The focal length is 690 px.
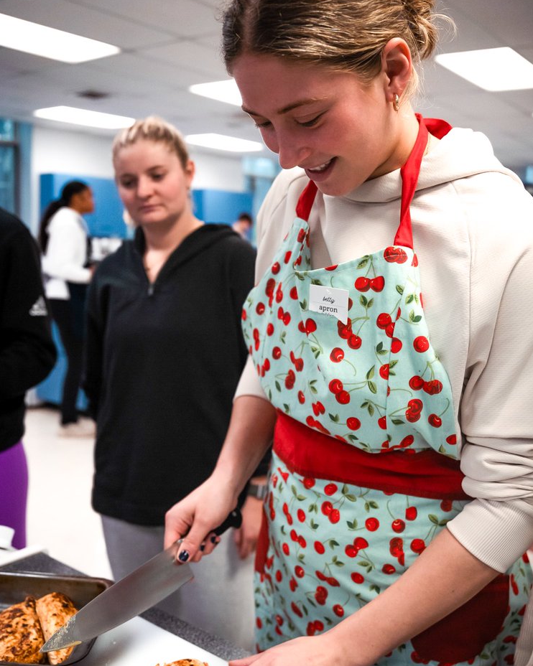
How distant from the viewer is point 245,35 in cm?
82

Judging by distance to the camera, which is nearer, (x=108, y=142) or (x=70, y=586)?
(x=70, y=586)

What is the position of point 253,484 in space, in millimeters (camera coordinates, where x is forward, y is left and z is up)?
(1722, 31, -382)

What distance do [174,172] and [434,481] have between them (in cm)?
115

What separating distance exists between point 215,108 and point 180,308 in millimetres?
5937

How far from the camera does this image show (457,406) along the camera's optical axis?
0.84 m

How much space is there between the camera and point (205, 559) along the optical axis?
5.45 feet

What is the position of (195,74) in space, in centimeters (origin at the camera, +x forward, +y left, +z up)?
(577, 59, 215)

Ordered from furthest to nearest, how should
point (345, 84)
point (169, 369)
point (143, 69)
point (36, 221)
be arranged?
point (36, 221) > point (143, 69) > point (169, 369) > point (345, 84)

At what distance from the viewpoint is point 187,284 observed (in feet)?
5.51

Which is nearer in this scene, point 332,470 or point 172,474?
point 332,470

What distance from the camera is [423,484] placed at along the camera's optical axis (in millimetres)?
907

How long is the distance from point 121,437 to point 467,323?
111 centimetres

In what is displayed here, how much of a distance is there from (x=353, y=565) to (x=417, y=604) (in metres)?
0.15

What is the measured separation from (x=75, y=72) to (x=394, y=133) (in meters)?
5.63

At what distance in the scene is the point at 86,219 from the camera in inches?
271

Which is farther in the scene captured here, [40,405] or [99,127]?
[99,127]

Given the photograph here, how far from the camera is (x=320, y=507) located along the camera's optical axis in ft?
3.20

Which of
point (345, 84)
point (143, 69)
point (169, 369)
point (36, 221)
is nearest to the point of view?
point (345, 84)

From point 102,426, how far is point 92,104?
6.16m

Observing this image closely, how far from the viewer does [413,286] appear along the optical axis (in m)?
0.85

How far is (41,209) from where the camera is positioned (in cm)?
703

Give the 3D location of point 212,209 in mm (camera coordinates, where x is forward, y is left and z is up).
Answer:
(8978, 693, 1610)
